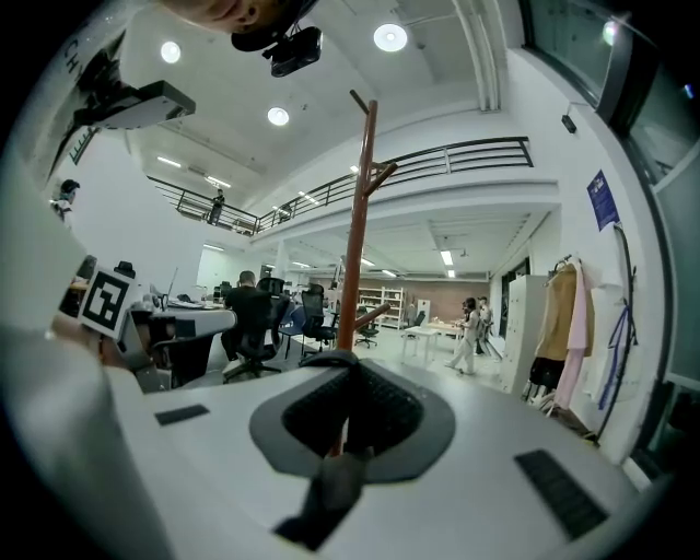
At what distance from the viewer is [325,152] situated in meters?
4.029

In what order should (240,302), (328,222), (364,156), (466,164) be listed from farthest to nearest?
1. (328,222)
2. (466,164)
3. (240,302)
4. (364,156)

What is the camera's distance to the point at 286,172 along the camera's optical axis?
5126mm

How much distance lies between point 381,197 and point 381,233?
1355 mm

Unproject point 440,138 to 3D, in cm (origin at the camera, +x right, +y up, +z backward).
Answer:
(163.0, 269.0, -238.7)

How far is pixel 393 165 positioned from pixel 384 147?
13.370ft

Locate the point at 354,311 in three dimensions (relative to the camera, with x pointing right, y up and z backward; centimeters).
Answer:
(-0.1, -6.3, -31.2)

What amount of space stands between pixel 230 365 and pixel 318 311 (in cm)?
144.0

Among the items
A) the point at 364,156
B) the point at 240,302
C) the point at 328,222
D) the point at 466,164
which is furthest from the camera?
the point at 328,222

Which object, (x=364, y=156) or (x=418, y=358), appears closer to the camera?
(x=364, y=156)

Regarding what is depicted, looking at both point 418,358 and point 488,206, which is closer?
point 488,206

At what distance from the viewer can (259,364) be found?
170.2 centimetres

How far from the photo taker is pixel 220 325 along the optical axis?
15.6 centimetres

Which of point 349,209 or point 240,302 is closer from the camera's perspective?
point 240,302

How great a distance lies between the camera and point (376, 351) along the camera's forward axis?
4.196 m

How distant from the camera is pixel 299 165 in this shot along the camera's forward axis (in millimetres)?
4696

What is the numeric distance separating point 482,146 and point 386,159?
192.8 centimetres

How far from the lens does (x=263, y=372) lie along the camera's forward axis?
5.835 ft

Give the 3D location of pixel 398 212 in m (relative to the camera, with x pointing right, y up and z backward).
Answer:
(0.672, 1.016, -2.411)

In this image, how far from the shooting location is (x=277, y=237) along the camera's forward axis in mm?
4426

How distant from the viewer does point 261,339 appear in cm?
152.2

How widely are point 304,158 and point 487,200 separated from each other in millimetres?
5271

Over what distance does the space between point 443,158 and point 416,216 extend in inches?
49.02
